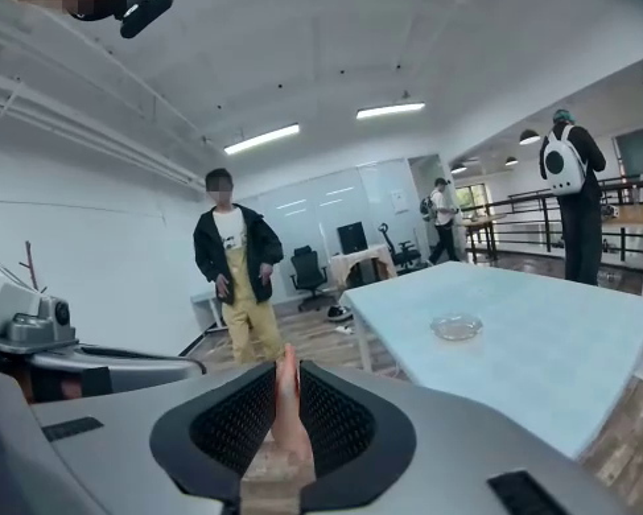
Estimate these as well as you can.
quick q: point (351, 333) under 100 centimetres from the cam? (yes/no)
no

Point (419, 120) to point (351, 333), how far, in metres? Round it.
around 4.67 metres

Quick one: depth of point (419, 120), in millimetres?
around 3865 millimetres

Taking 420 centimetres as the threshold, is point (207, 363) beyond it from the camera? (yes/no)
no

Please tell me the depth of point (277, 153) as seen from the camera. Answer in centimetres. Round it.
around 376 centimetres

